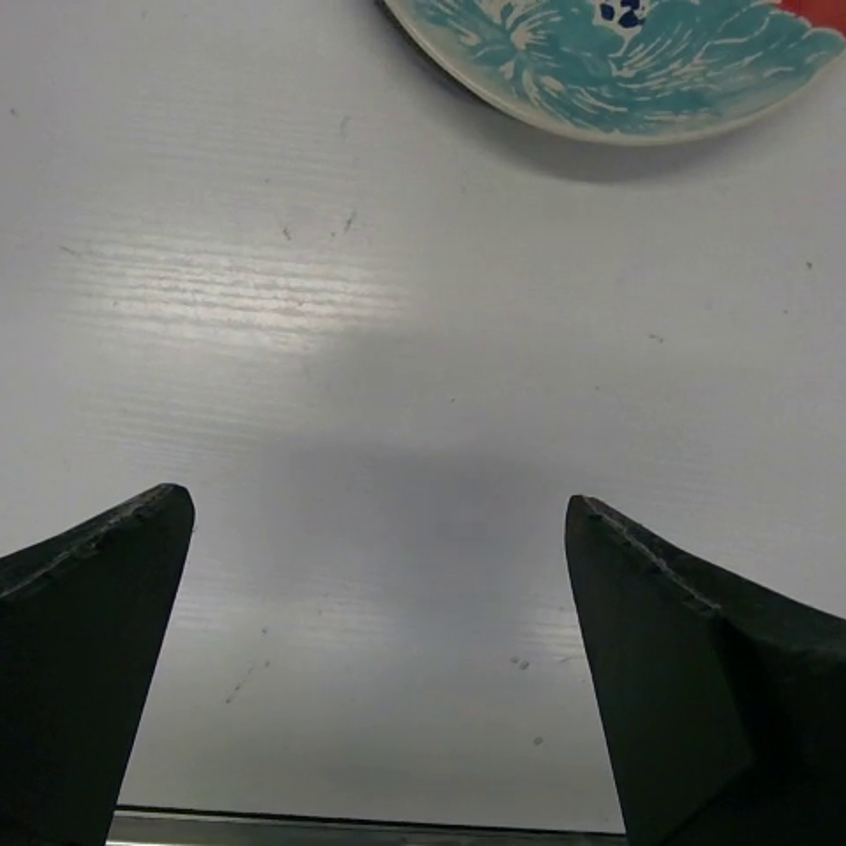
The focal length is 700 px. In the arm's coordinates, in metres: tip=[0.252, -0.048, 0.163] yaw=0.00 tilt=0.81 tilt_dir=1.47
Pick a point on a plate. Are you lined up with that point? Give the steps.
Plate: pixel (615, 71)
Spot straight below the gripper: (355, 441)
Error right in the image ≈ 0.094 m
Error up in the image ≈ 0.139 m
Image right, in the arm's axes = (cos(yaw), sin(yaw)) = (cos(0.00), sin(0.00)) = (1.000, 0.000)
Image up, in the arm's axes = (-sin(yaw), cos(yaw)) = (0.000, 1.000)
Move = error right · image right + error up · image up = 0.094 · (1.000, 0.000) + 0.139 · (0.000, 1.000) = (0.094, 0.139) m
Goal = tip + move = (0.252, -0.048) + (0.094, 0.139) = (0.346, 0.091) m
Distance to move = √(0.094² + 0.139²) = 0.168 m
Lined up (within 0.02 m)? 0.168 ≥ 0.02, so no
